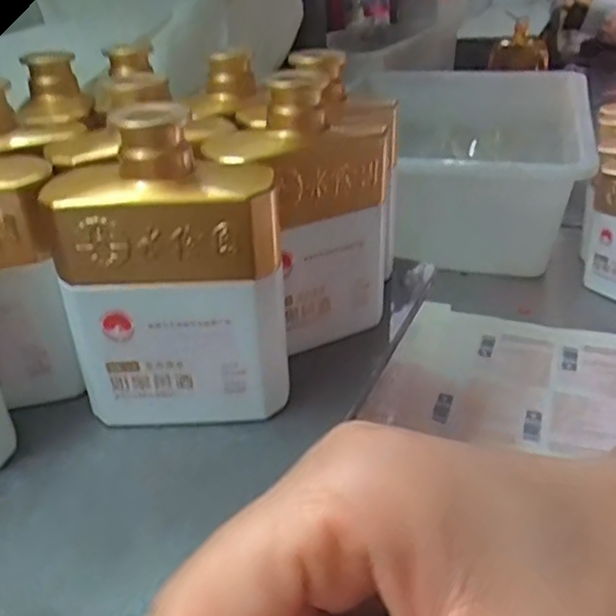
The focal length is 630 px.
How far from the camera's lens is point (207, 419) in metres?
0.351

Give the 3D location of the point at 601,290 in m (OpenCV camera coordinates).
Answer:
(0.321, -0.019, 0.684)

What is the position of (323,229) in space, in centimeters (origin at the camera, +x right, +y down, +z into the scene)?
(0.9, -4.7, 37.4)

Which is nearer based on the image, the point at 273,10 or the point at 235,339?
the point at 235,339

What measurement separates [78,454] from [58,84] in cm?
27.3

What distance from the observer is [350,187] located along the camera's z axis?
1.196 feet

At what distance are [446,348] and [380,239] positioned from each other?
24.2 cm

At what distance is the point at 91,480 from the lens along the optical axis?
1.052ft

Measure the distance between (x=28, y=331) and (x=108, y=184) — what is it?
11.2cm

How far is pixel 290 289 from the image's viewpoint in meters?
0.382

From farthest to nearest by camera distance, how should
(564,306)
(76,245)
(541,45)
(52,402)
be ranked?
(541,45)
(564,306)
(52,402)
(76,245)

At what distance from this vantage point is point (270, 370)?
0.350 metres

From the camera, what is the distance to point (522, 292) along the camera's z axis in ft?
2.373

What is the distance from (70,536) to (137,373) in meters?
0.086

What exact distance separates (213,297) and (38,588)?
0.149 metres

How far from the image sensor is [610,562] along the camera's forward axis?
4.51 inches

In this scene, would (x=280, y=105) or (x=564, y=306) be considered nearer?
(x=280, y=105)

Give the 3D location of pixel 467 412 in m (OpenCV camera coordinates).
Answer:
(0.139, 0.091, 0.547)

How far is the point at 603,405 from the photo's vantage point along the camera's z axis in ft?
1.737

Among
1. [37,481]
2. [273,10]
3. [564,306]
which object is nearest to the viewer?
[37,481]

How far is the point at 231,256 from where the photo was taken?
0.977 ft

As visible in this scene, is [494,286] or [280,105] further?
[494,286]

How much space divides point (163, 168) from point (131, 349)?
97mm
